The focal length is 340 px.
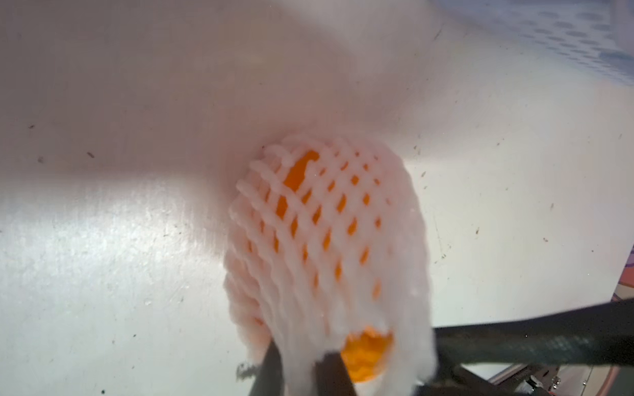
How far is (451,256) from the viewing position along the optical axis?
0.258 m

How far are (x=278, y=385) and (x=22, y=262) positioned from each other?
0.096m

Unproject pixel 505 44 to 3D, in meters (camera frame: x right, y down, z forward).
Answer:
(0.115, -0.089, 0.208)

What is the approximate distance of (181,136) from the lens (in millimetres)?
123

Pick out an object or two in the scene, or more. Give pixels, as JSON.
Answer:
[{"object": "orange", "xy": [364, 355]}, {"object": "foam net", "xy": [329, 242]}]

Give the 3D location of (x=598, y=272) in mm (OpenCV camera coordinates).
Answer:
(365, 89, 475)

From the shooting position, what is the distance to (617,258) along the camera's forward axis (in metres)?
0.506

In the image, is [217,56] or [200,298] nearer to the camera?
[217,56]

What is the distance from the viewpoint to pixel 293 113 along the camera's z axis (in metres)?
0.144

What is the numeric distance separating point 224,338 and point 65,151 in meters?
0.106

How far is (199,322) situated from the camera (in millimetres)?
158

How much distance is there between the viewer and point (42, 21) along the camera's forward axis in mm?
89

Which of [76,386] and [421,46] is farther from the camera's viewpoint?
[421,46]

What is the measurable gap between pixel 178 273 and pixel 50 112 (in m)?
0.073

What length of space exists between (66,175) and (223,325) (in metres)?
0.094

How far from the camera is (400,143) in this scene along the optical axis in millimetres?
187

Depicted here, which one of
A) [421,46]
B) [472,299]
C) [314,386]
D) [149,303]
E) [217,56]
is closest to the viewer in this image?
[314,386]

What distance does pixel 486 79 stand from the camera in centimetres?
21.0
